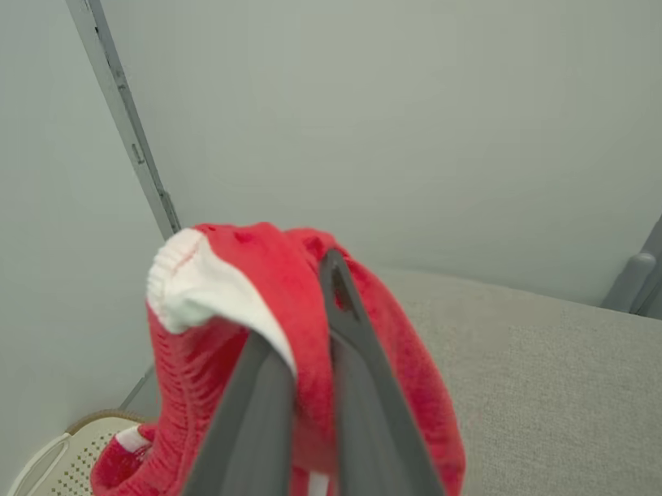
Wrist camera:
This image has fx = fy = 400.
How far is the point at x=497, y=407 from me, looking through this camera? It's roughly 376mm from the lens.
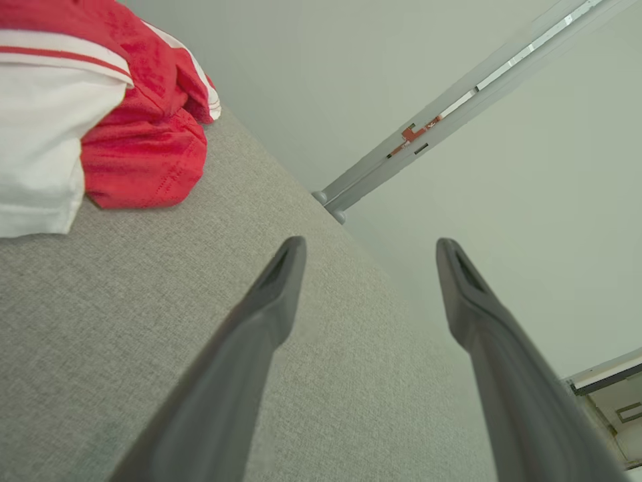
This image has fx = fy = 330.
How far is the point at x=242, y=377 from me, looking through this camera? It's roughly 67mm from the lens.
